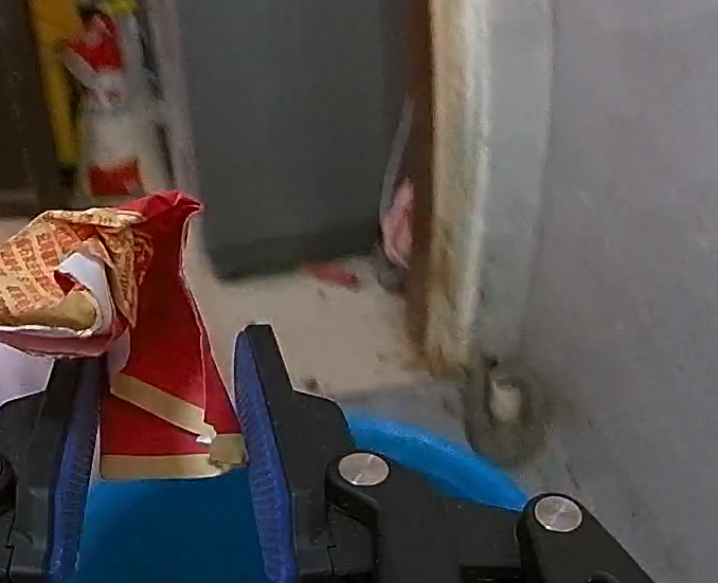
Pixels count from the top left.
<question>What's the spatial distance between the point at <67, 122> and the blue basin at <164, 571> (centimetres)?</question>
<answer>Roughly 143.6 cm.</answer>
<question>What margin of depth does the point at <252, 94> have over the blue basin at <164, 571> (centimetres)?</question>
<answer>Roughly 70.0 cm.</answer>
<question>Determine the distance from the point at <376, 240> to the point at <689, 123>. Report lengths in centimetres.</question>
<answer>Roughly 82.0 cm.</answer>
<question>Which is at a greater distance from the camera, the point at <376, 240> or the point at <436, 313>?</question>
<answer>The point at <376, 240>.</answer>
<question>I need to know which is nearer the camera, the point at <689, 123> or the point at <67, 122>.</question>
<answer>The point at <689, 123>.</answer>
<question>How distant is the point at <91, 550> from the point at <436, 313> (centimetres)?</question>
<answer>Roughly 75.9 cm.</answer>
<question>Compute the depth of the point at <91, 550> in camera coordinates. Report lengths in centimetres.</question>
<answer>Roughly 31.0 cm.</answer>
